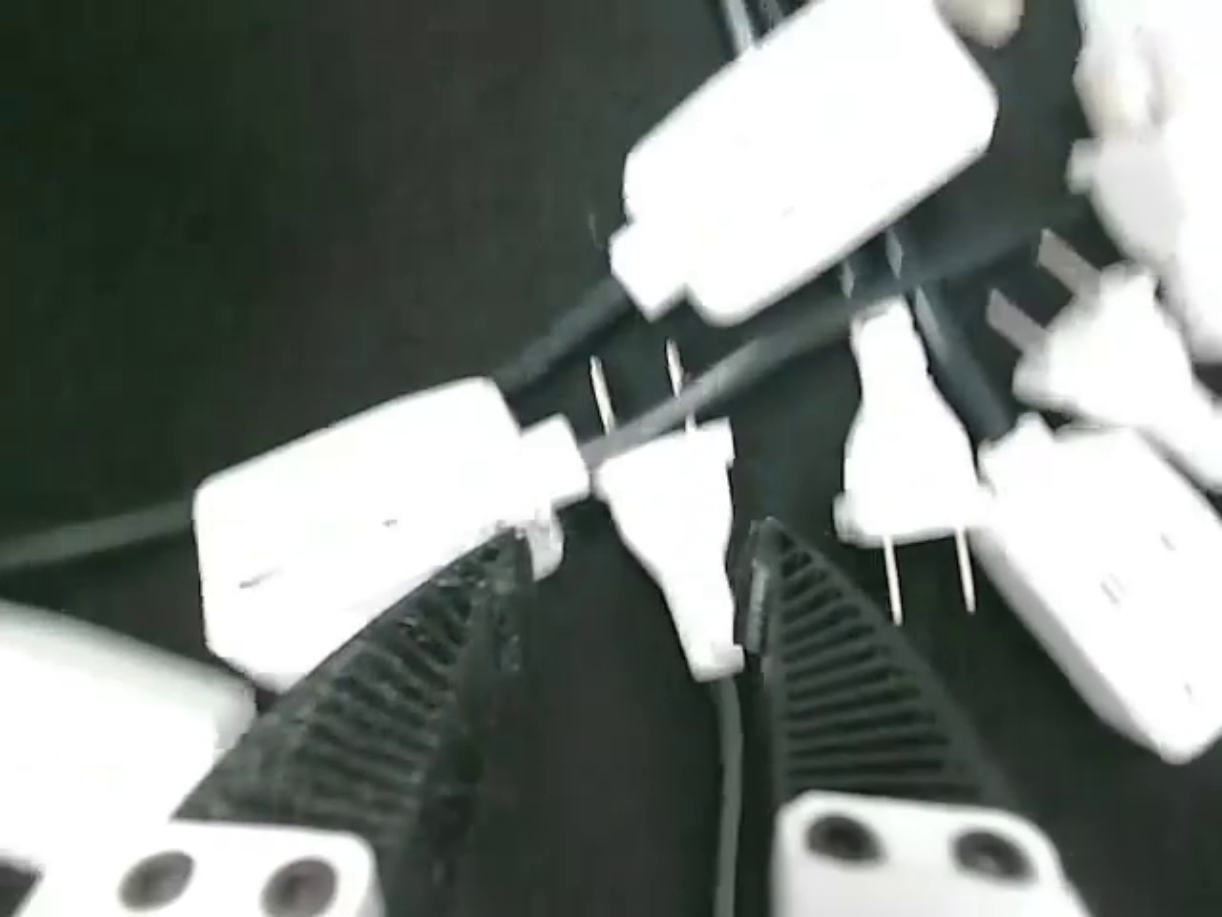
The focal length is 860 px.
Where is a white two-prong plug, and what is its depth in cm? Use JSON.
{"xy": [673, 520], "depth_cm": 14.5}
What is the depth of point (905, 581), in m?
0.15
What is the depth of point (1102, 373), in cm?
14.0
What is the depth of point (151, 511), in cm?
14.5
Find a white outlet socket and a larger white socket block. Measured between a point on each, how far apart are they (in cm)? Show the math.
White outlet socket: pixel (363, 526), depth: about 14.3 cm
Larger white socket block: pixel (802, 144), depth: about 12.4 cm
Gap in the image plane: about 8.8 cm
Depth gap = 14.3 - 12.4 = 1.9 cm
Straight-line distance = sqrt(gap in the image plane^2 + depth gap^2) = sqrt(8.8^2 + 1.9^2) = 9.0 cm
